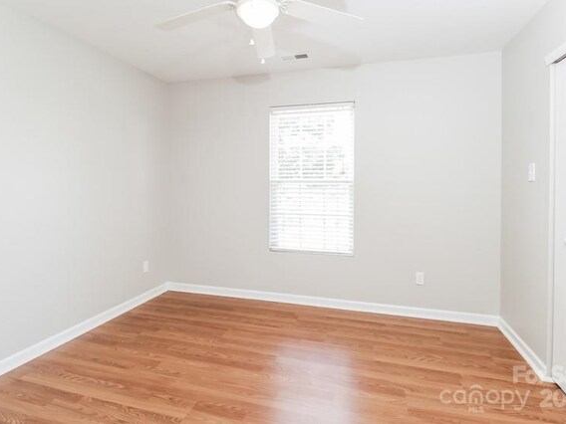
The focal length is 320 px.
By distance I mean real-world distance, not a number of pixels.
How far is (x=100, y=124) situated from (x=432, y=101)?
3.21 m

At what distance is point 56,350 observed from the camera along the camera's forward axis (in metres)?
2.63

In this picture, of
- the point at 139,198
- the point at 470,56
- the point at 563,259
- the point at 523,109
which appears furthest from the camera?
the point at 139,198

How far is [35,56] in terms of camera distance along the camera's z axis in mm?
2496

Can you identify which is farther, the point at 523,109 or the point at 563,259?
the point at 523,109

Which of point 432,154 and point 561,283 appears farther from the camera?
point 432,154

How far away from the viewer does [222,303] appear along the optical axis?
364 cm

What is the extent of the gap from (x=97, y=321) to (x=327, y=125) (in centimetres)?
300

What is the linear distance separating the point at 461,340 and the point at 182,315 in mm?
2654

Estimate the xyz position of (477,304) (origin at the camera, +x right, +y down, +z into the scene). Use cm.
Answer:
(190, 90, 301)

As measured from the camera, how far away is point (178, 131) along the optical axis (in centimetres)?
398

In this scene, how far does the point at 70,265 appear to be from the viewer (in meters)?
2.83

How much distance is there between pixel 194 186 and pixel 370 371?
2.80m

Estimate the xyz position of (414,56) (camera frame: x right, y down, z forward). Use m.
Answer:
(1.27, -1.51, 3.01)

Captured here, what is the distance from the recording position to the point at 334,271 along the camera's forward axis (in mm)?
3449

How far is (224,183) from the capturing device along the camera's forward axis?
3.80 metres

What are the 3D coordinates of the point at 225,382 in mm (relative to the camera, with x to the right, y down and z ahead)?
(-381, 1147, 2150)

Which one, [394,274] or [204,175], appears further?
[204,175]

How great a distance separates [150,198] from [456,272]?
342 cm

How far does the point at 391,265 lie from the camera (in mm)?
3253

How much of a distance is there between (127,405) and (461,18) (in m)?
3.50

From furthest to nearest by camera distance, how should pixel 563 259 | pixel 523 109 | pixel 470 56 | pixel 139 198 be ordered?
pixel 139 198
pixel 470 56
pixel 523 109
pixel 563 259

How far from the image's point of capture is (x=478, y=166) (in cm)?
296
